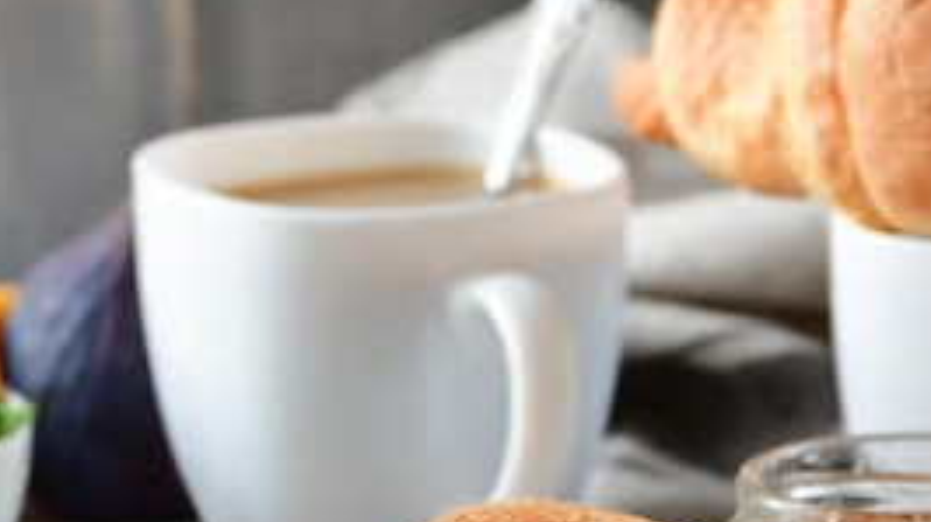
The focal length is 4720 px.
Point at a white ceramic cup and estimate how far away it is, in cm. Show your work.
Pixel: (372, 327)
Opposite edges: (148, 341), (621, 313)
Size in pixels = sqrt((621 - 148)^2 + (341 - 313)^2) = 474 px
Real size ≈ 7.8 cm
Depth = focal length * real size / size in pixels = 4720 * 7.8 / 474 = 77.7 cm
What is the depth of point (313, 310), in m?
0.769
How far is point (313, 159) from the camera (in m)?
0.827
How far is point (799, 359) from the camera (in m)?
0.843
